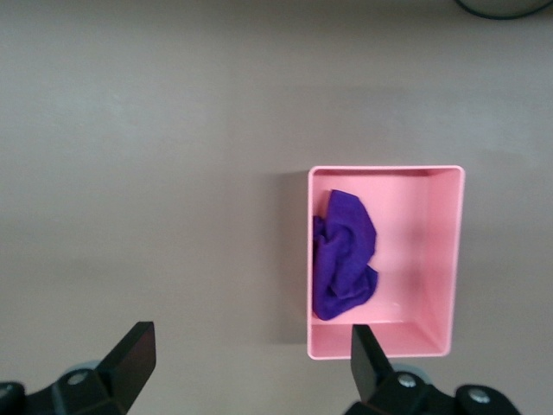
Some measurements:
Looking at the image, does the cloth at (344, 237) sit to the right of the end effector? (Y/N)
Answer: Y
Is the cloth at (344, 237) beyond where the jaws end up after a 1000 millimetres advance along their pointing direction? (Y/N)
Answer: N
